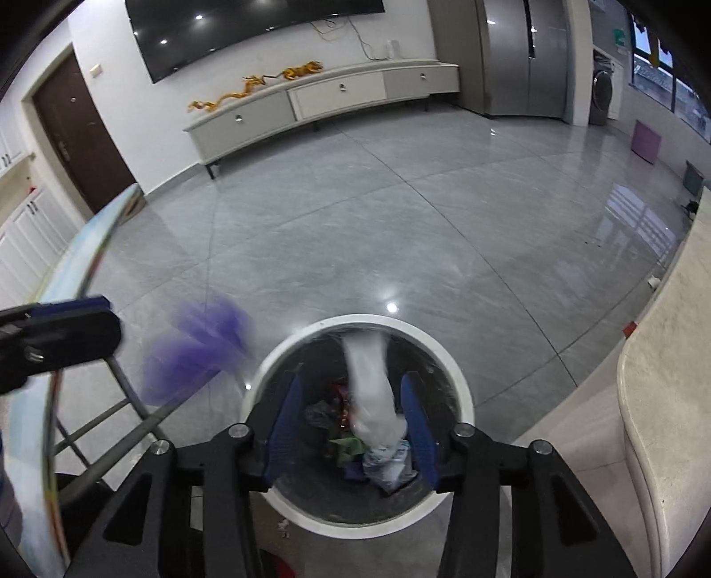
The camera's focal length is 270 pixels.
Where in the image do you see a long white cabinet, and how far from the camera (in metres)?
(320, 98), 1.285 m

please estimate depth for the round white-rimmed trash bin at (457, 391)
0.259 m

